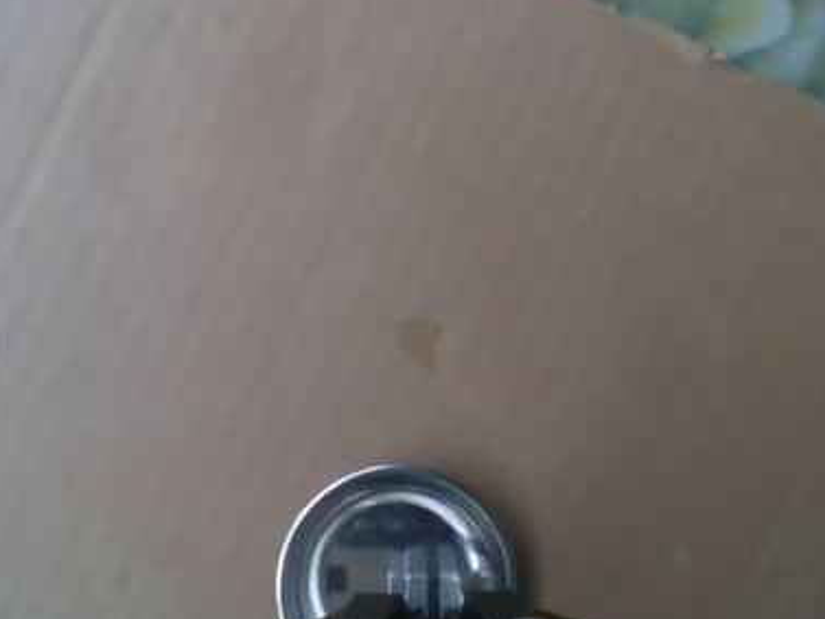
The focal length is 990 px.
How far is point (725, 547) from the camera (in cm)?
26.7
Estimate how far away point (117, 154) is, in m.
0.261
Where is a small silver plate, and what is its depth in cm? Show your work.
Position in the image: (394, 534)
Opposite edges: (284, 550), (504, 537)
Apparent size = √((504 - 284)² + (550 - 537)²) = 220 px
Actual size ≈ 5.8 cm
Distance from the camera = focal length · actual size / apparent size = 990 · 5.8 / 220 = 26.1 cm
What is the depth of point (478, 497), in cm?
26.3
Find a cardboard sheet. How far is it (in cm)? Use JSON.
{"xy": [362, 213], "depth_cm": 26.4}
